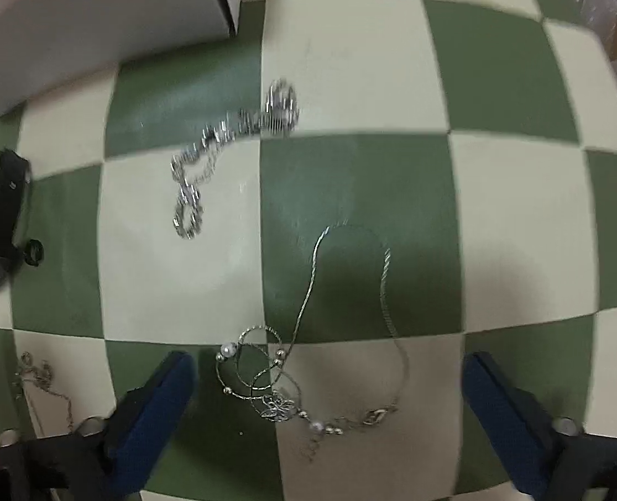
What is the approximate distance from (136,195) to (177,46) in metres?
0.073

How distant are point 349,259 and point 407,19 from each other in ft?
0.371

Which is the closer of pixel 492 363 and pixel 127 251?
pixel 492 363

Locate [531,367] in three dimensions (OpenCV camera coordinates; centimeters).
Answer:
(9.3, 4.9, 11.5)

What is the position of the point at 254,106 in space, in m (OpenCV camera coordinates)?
(-0.022, -0.058, 0.127)

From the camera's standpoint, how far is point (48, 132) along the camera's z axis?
0.134 meters

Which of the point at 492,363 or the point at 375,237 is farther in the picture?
the point at 375,237

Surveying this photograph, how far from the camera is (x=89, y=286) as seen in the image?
0.128 metres

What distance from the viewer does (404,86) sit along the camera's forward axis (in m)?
0.124

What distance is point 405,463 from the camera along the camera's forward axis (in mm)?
117

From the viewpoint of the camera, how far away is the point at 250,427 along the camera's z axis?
0.399 ft

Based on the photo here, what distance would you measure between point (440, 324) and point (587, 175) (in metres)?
0.103

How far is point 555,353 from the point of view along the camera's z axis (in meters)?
0.115

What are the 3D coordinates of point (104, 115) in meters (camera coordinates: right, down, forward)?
(-0.098, -0.064, 0.132)

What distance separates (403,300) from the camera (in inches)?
4.73

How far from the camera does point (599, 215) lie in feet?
0.380

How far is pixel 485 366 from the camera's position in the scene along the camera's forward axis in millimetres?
92

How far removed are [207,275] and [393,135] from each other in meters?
0.089

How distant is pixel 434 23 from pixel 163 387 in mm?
180

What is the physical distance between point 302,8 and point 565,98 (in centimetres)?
13.4

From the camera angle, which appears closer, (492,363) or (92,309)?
(492,363)
